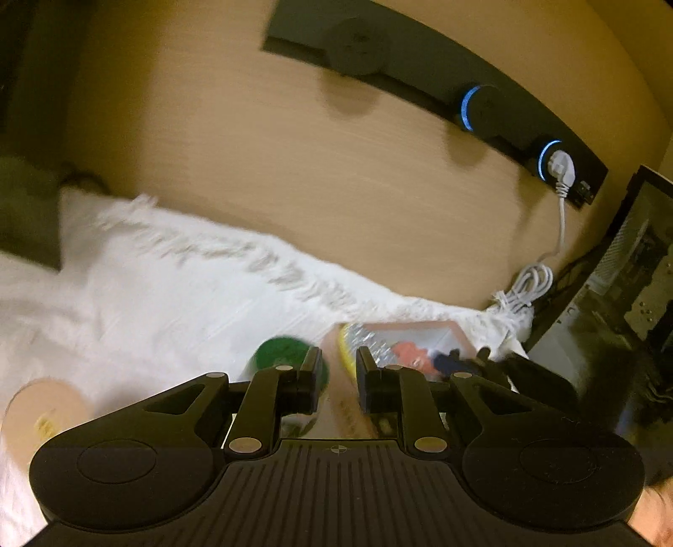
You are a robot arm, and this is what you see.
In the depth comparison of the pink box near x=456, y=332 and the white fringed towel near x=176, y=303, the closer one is the white fringed towel.
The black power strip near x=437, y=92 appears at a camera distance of 26.6cm.
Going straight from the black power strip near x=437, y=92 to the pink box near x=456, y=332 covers 31.3cm.
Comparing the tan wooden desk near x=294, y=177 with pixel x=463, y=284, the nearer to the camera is the tan wooden desk near x=294, y=177.
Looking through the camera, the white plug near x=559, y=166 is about 28.5cm away.
